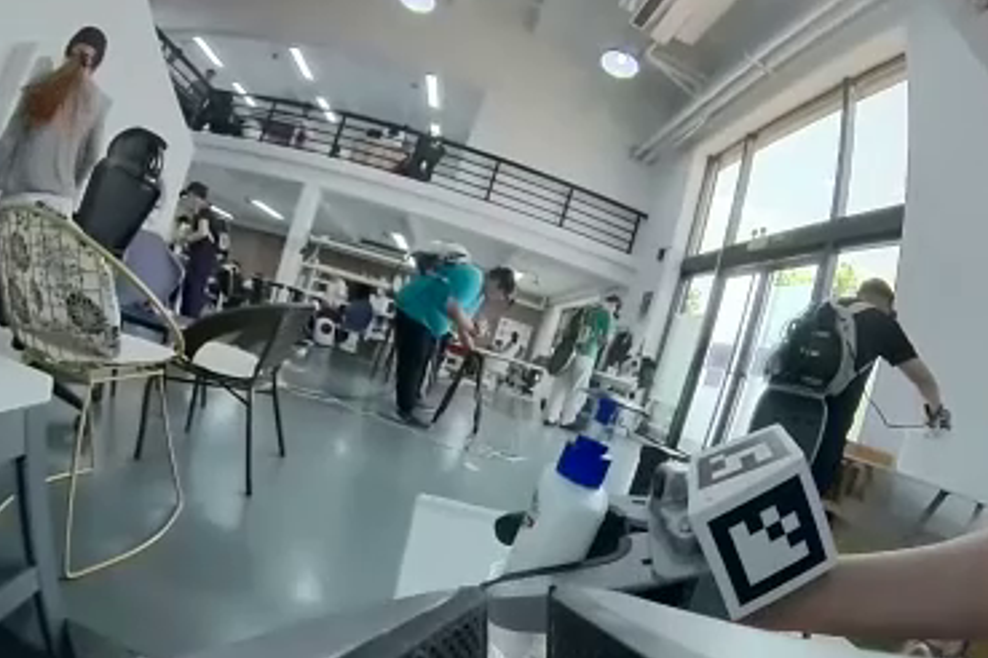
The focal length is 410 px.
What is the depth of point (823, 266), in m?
3.05
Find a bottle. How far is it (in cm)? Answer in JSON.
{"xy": [568, 504], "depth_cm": 22.0}
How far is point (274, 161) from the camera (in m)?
5.15
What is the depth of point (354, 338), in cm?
574.4
